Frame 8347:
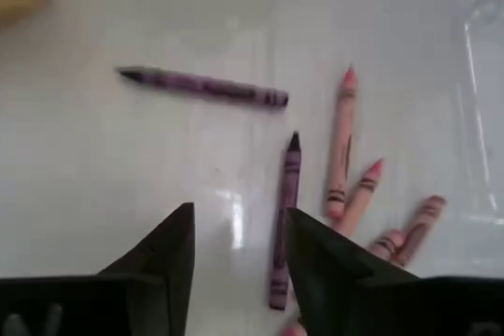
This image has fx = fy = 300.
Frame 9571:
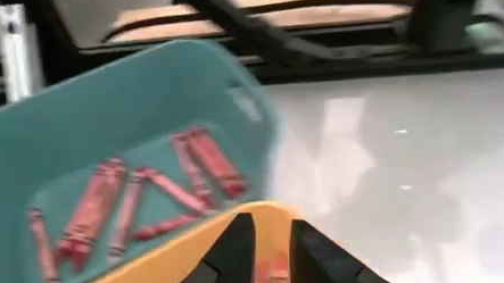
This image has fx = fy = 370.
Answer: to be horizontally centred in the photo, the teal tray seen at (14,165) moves right.
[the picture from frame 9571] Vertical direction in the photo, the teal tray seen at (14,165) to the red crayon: down.
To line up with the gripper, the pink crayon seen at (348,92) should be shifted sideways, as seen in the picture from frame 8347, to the left.
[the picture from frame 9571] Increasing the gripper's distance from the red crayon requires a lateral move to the right.
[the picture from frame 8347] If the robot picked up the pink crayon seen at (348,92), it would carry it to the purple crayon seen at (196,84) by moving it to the left in the frame.
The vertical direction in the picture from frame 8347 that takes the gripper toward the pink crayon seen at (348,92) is up.
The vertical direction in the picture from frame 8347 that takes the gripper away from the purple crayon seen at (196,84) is down.
